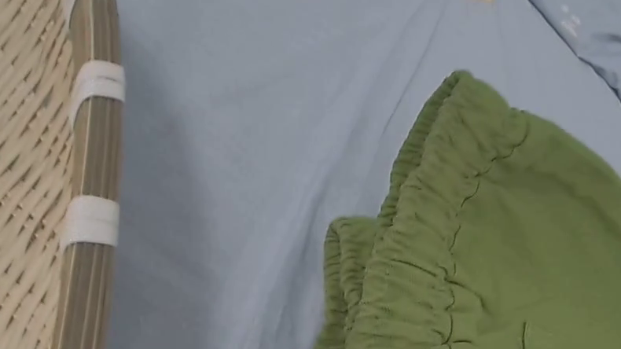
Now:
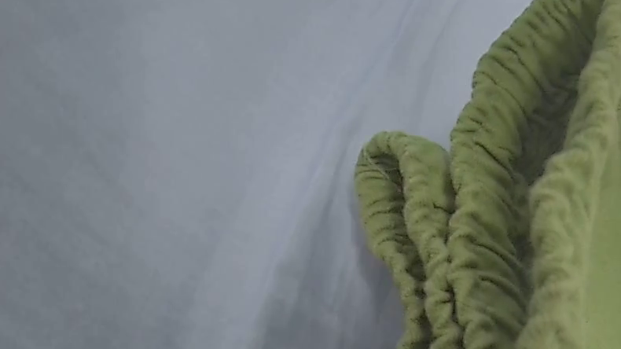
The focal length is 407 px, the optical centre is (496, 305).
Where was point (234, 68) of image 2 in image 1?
[229, 165]
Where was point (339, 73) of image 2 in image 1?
[304, 154]
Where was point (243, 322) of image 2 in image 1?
[244, 324]
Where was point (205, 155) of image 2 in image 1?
[215, 224]
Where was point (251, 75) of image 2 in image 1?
[241, 167]
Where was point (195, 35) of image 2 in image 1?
[200, 148]
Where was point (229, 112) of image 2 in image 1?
[228, 195]
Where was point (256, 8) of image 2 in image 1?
[239, 120]
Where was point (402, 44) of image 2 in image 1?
[356, 120]
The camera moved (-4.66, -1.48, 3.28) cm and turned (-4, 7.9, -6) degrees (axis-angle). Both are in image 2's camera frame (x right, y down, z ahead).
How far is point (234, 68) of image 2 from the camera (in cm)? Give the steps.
Match in image 1: (229, 165)
Lens distortion: too large to triangulate
Depth by eye ≈ 7.7 cm
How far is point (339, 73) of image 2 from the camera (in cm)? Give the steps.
Match in image 1: (304, 154)
Lens distortion: too large to triangulate
Depth by eye ≈ 10.4 cm
